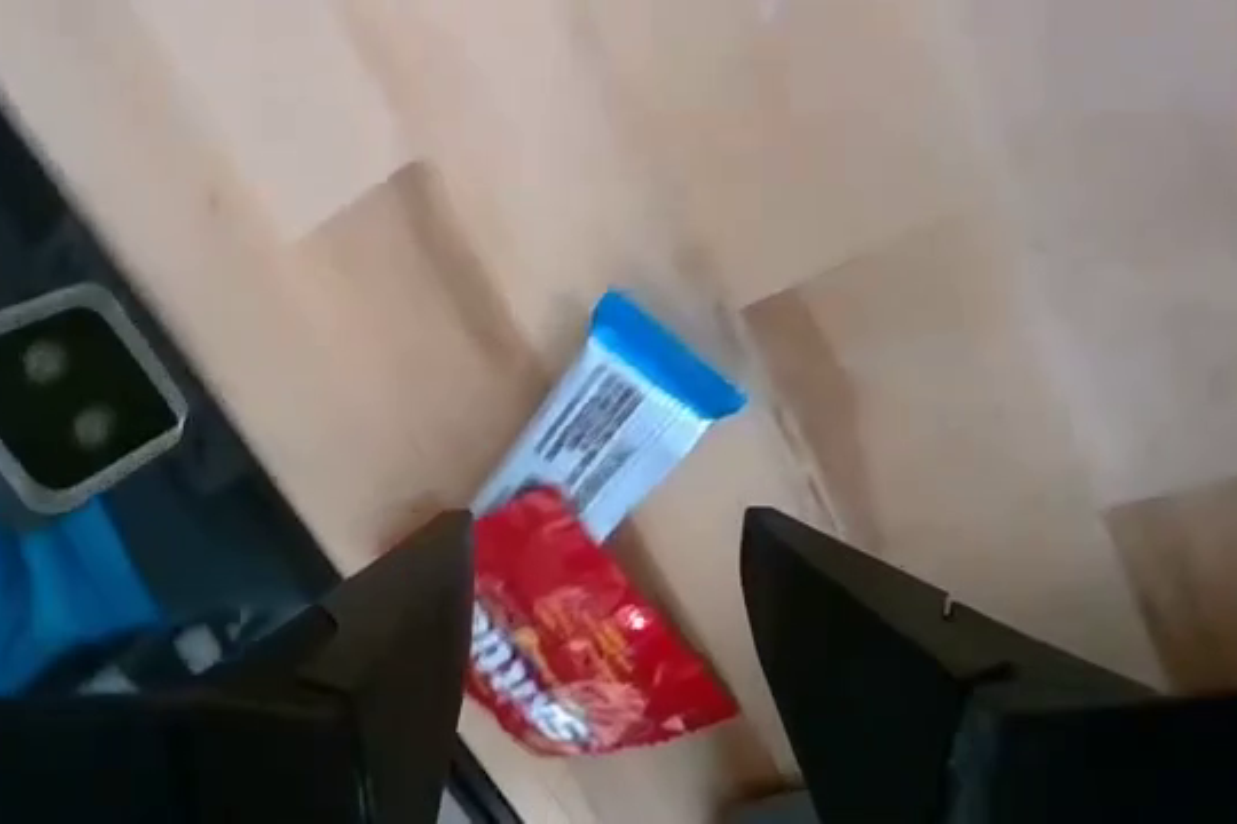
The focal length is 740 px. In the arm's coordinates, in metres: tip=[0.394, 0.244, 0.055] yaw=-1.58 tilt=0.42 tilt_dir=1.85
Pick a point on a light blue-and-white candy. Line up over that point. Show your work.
Light blue-and-white candy: pixel (619, 417)
Where the gripper would land: (695, 406)
Gap right in the image ~ -0.016 m
Gap up in the image ~ -0.005 m
Image right, in the arm's axes = (cos(yaw), sin(yaw)) = (cos(-1.58), sin(-1.58)) = (-0.009, -1.000)
Image up, in the arm's axes = (-sin(yaw), cos(yaw)) = (1.000, -0.009)
Move = gap right * image right + gap up * image up = -0.016 * (-0.009, -1.000) + (-0.005) * (1.000, -0.009) = (-0.005, 0.016) m
New position = tip + move = (0.394, 0.244) + (-0.005, 0.016) = (0.389, 0.260) m
Distance to move = sqrt((-0.005)**2 + 0.016**2) = 0.017 m
Lined up to begin with (within 0.02 m)? 0.017 < 0.02, so yes
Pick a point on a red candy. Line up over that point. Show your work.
Red candy: pixel (569, 648)
Where the gripper would land: (695, 406)
Gap right in the image ~ -0.024 m
Gap up in the image ~ -0.071 m
Image right, in the arm's axes = (cos(yaw), sin(yaw)) = (cos(-1.58), sin(-1.58)) = (-0.009, -1.000)
Image up, in the arm's axes = (-sin(yaw), cos(yaw)) = (1.000, -0.009)
Move = gap right * image right + gap up * image up = -0.024 * (-0.009, -1.000) + (-0.071) * (1.000, -0.009) = (-0.071, 0.025) m
New position = tip + move = (0.394, 0.244) + (-0.071, 0.025) = (0.323, 0.269) m
Distance to move = sqrt((-0.071)**2 + 0.025**2) = 0.075 m
Lined up to begin with (within 0.02 m)? 0.075 >= 0.02, so no
